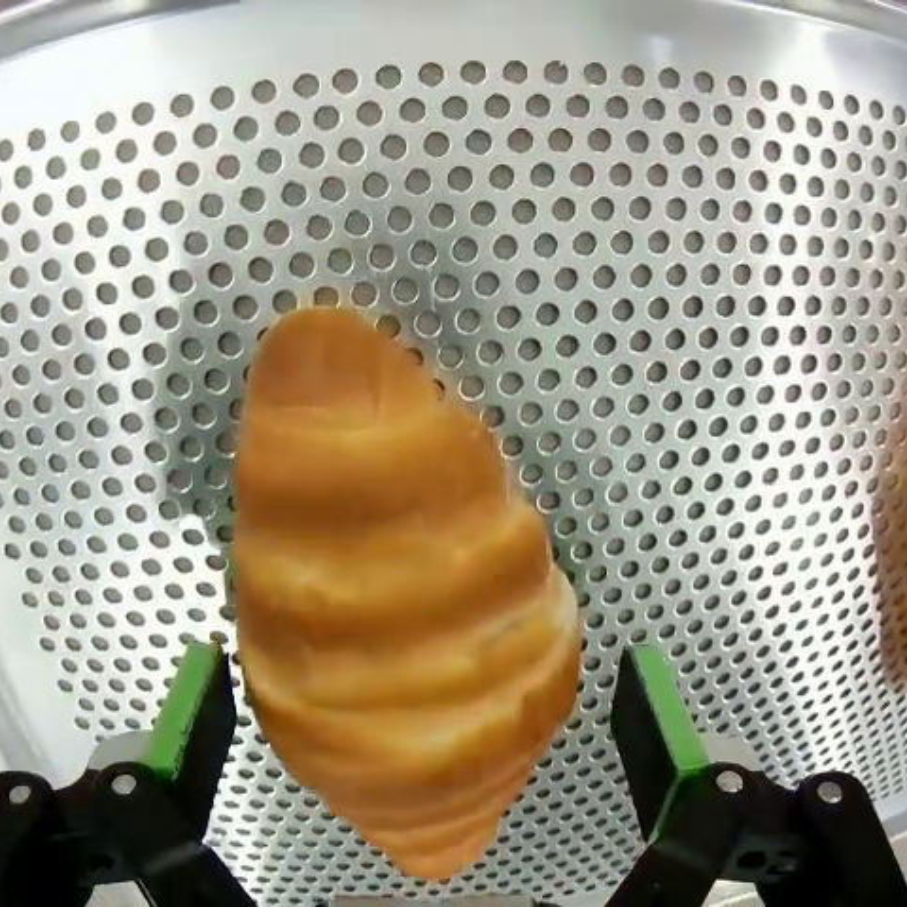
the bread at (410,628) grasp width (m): 0.061
